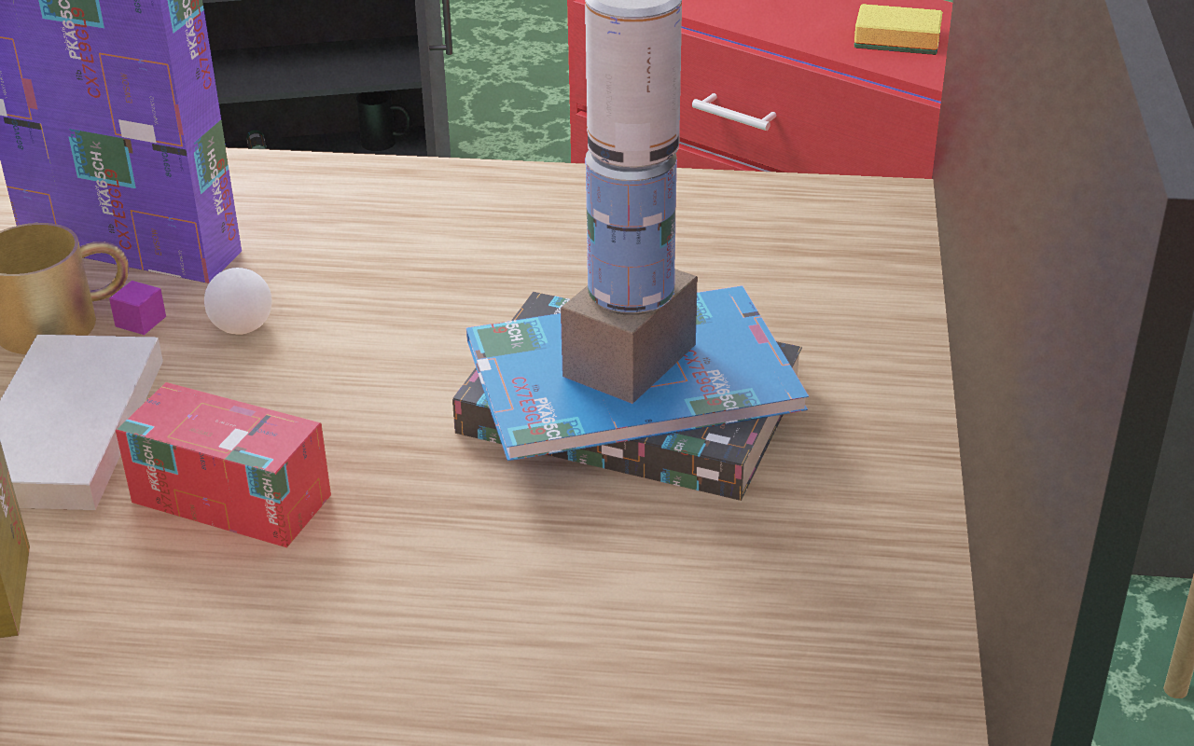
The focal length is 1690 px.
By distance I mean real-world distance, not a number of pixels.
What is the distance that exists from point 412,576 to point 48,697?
0.844 feet

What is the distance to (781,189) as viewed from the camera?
1648 millimetres

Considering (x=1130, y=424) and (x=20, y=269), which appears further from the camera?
(x=20, y=269)

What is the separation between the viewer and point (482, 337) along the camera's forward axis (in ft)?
4.483

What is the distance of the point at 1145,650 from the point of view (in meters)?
2.128

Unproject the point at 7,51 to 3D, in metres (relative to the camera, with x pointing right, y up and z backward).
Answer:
(-0.504, 0.275, -1.451)

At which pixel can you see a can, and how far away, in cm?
(633, 81), 115.8 cm

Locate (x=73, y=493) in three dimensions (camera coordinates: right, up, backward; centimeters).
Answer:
(-39.0, -9.0, -126.3)

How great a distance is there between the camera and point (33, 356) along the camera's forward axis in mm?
1390

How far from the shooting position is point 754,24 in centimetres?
208.5

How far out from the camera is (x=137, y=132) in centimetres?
145.1

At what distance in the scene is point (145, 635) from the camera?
116.5 centimetres

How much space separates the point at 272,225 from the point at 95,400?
0.323 m

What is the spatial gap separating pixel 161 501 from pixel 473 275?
1.272 ft

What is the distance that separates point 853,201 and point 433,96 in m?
1.163

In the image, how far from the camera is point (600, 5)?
3.738 feet

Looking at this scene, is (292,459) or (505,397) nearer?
(292,459)

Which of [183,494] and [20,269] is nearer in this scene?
[183,494]
